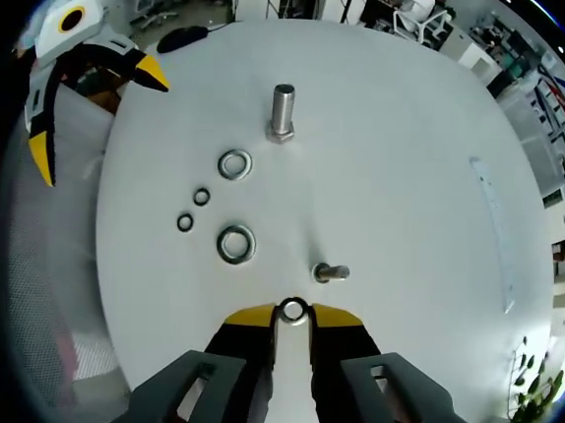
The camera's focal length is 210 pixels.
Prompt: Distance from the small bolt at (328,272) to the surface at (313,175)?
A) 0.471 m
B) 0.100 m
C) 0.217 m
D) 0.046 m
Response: B) 0.100 m

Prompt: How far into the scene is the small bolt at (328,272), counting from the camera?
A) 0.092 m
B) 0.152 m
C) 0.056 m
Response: B) 0.152 m

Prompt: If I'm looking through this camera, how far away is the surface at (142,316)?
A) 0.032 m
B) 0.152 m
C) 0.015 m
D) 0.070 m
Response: B) 0.152 m

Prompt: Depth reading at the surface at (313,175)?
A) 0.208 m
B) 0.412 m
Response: A) 0.208 m

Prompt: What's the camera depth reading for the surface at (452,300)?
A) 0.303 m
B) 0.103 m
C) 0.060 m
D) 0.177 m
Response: D) 0.177 m

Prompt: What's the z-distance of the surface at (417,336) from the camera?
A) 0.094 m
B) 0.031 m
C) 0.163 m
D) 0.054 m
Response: C) 0.163 m

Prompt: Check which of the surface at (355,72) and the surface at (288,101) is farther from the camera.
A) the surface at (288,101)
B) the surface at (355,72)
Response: B) the surface at (355,72)

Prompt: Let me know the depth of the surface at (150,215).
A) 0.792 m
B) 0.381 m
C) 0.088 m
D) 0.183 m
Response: D) 0.183 m

